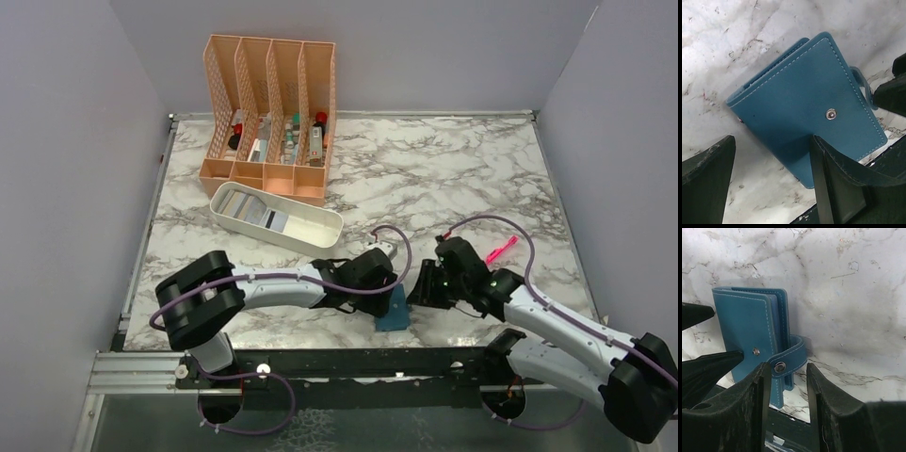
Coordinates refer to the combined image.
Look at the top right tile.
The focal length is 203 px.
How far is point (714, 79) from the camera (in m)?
0.136
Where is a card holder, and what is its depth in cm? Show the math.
Location: (807, 112)
Edges: (769, 150), (862, 76)
Size in pixels = sqrt((862 - 769)^2 + (150 - 76)^2) = 119 px
Real size: about 8.7 cm
Distance from the camera = focal length * real size / size in pixels = 203 * 8.7 / 119 = 14.8 cm
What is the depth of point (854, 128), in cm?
15.2
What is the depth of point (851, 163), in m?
0.092
